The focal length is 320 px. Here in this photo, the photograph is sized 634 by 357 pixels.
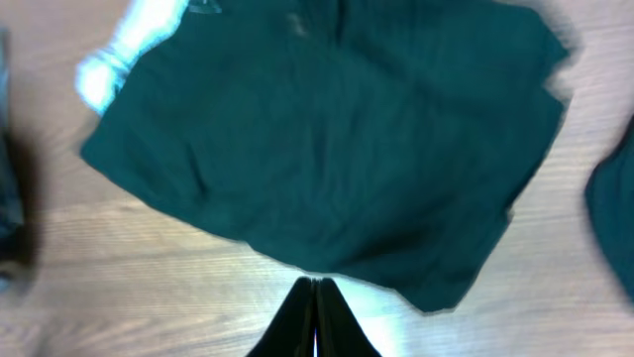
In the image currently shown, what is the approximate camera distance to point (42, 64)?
1.514 feet

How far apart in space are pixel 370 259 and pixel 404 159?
12.0 cm

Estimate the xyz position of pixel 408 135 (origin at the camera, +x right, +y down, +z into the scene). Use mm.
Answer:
(102, -45, 347)

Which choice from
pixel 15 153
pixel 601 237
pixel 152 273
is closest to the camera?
pixel 601 237

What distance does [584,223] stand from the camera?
32.8cm

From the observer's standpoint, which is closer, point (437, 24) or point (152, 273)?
point (437, 24)

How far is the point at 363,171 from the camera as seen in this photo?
357 millimetres

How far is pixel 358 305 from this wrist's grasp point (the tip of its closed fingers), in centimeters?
31.1

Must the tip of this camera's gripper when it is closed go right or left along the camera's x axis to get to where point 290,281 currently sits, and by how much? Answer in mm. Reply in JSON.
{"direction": "left", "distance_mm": 28}

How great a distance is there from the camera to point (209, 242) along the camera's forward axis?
1.362ft

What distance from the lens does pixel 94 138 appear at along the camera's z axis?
0.424 m

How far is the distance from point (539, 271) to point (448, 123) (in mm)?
184

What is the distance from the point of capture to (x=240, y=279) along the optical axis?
40.8 cm

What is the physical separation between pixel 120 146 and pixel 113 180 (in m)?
0.048

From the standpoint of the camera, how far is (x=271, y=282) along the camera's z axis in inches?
15.73

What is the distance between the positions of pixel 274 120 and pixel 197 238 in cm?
18.5

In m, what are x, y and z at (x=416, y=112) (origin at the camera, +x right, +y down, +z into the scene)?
(0.110, -0.070, 0.346)

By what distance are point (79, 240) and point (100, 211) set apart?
56mm

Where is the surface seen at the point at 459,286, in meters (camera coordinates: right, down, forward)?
(0.159, 0.119, 0.350)

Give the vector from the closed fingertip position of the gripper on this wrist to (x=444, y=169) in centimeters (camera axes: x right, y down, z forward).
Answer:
(13.8, -4.3, 24.6)

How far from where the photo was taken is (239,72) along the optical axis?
0.385m

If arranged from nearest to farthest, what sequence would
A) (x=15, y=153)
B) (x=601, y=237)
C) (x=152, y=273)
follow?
(x=601, y=237)
(x=152, y=273)
(x=15, y=153)

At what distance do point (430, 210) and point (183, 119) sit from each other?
1.023ft

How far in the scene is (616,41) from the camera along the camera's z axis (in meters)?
0.319

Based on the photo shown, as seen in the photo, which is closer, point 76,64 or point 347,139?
point 347,139

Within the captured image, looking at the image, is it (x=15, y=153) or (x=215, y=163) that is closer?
(x=215, y=163)

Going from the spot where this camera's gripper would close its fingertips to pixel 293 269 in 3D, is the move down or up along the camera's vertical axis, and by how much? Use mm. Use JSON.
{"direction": "down", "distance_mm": 78}
